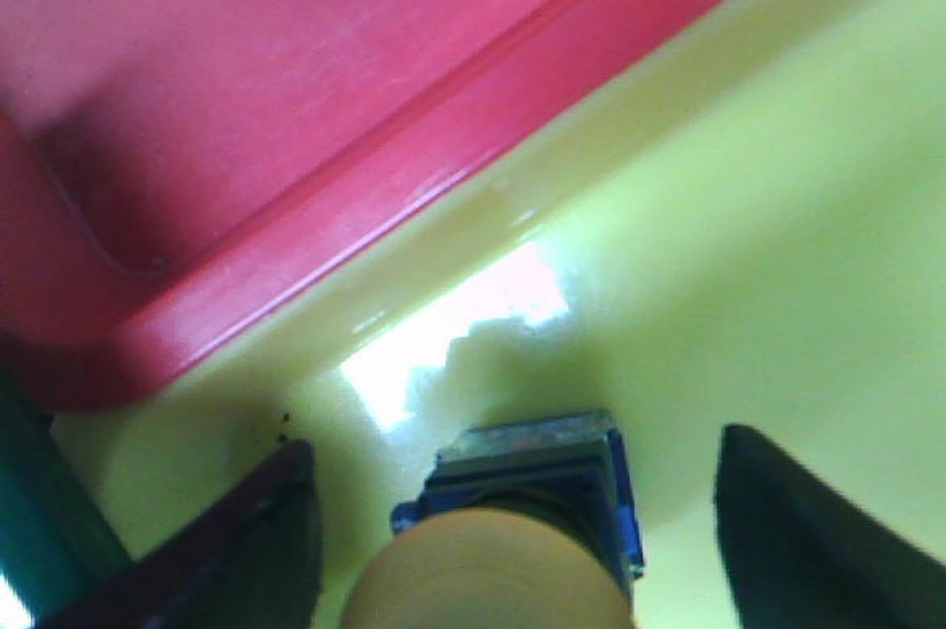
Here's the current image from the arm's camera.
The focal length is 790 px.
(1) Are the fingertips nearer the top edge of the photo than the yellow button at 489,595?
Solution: yes
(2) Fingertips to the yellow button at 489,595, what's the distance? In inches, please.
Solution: 1.2 inches
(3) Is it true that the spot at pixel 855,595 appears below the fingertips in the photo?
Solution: yes
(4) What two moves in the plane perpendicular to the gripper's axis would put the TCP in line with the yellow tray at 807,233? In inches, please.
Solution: right by 2.1 inches / up by 1.1 inches
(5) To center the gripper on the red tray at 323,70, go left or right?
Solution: left
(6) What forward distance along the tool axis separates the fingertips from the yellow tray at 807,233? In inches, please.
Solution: 1.7 inches
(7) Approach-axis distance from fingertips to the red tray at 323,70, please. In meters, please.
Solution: 0.064 meters
